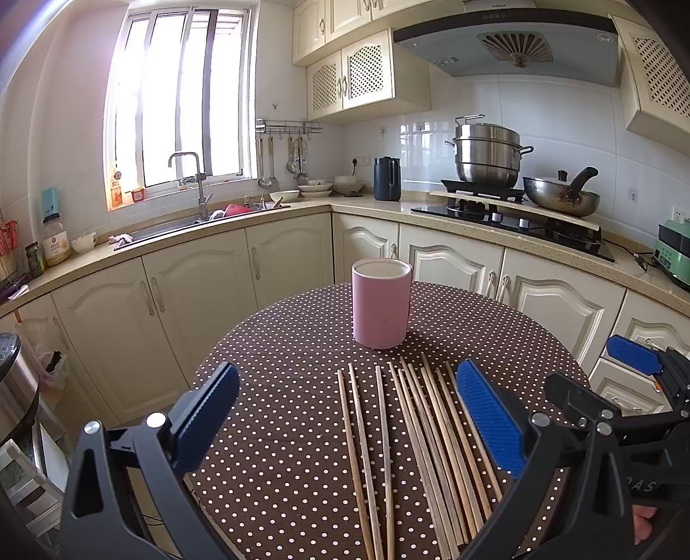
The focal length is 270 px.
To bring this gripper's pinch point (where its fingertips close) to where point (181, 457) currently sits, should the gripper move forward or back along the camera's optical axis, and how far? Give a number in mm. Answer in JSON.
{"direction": "back", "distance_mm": 74}

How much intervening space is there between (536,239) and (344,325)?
2.054 feet

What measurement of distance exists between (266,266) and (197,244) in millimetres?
323

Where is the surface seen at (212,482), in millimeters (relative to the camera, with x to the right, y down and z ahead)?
(-129, 186, 177)

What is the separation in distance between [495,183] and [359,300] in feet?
2.695

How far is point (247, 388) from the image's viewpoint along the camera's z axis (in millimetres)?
303

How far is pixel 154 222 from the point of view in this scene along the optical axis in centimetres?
111.8

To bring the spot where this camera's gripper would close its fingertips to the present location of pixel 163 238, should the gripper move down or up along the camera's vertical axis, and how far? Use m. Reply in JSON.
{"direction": "up", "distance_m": 0.210}

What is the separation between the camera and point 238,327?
42.9 centimetres

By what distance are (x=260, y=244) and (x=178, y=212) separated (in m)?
0.629

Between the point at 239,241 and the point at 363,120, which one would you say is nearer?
the point at 239,241

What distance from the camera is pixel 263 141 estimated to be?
1.408 meters

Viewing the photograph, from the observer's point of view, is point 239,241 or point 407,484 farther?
point 239,241

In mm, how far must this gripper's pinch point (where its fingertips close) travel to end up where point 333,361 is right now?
234

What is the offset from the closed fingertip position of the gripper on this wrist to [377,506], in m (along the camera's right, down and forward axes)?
(0.026, 0.151, 0.037)

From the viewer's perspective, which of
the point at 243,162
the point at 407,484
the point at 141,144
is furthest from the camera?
the point at 243,162

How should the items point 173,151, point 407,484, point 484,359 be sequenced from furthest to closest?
point 173,151 > point 484,359 > point 407,484

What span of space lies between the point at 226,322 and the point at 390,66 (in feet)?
4.710

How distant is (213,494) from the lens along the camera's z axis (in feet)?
0.540

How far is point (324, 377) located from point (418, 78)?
1.502 meters

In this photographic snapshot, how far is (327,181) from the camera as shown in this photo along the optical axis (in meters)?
1.647

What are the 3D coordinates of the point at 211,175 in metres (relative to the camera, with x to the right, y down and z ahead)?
(-0.827, -0.688, 1.348)

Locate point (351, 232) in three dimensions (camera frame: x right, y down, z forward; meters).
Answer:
(0.020, -0.252, 1.177)

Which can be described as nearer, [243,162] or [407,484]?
[407,484]

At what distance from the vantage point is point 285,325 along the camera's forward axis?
436mm

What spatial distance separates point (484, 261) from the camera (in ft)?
2.447

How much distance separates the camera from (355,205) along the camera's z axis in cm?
116.6
